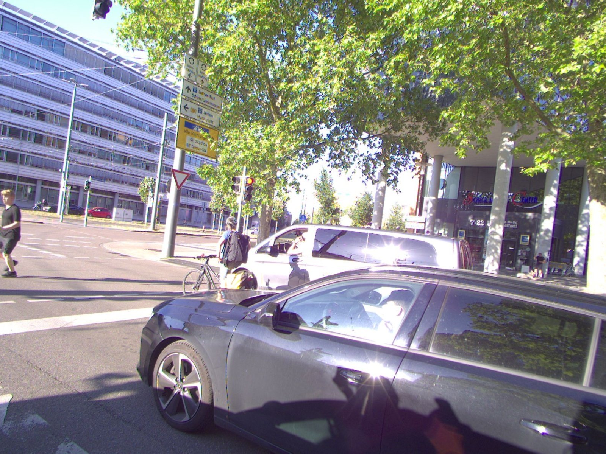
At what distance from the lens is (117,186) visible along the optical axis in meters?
63.0

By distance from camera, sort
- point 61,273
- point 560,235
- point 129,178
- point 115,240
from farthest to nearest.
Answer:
point 129,178
point 560,235
point 115,240
point 61,273

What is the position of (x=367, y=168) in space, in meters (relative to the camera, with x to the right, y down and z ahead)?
(3.17, -2.76, 18.73)

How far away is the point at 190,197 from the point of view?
7738cm

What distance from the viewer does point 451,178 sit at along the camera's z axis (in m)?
40.6

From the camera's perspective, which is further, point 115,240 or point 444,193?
point 444,193

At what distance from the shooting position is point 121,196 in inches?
2577

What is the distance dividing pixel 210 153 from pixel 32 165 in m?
50.9

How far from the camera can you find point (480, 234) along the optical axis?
1533 inches

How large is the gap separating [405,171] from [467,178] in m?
21.0

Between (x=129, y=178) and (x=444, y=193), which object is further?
(x=129, y=178)

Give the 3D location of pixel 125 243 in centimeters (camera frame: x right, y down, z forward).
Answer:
(-943, 82, 1947)

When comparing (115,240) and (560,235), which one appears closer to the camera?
(115,240)

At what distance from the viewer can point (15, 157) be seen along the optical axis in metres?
50.6

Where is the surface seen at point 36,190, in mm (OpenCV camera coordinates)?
(-38932, -5096, 53314)

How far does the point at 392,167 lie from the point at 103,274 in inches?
577

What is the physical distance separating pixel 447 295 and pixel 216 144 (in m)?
14.8

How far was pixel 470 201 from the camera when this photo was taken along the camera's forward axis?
125ft

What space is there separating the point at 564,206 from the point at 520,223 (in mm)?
6021

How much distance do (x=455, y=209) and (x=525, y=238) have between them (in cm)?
854

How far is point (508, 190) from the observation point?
2328 centimetres

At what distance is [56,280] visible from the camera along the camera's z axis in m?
7.73

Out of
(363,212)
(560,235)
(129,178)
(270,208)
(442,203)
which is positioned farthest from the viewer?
(129,178)
